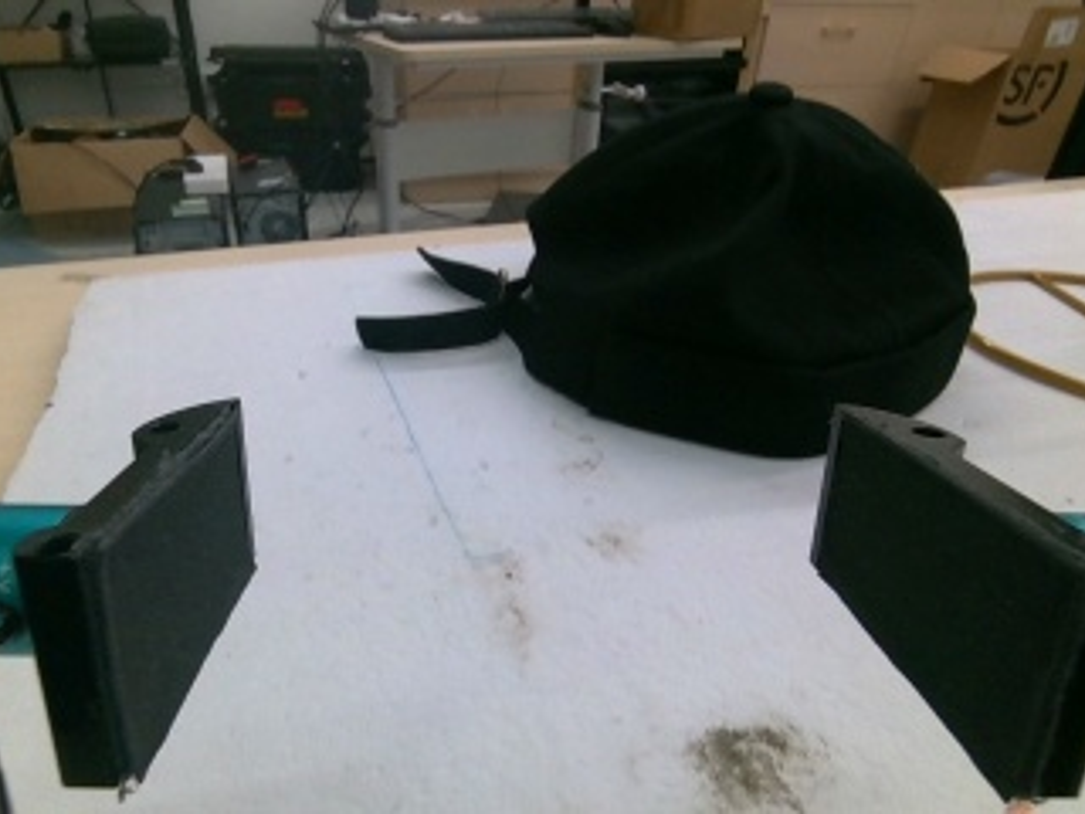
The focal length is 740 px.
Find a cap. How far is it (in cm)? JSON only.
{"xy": [761, 256], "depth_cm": 25.1}
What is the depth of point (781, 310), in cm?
25.1
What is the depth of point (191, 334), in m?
0.34
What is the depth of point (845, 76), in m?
2.74
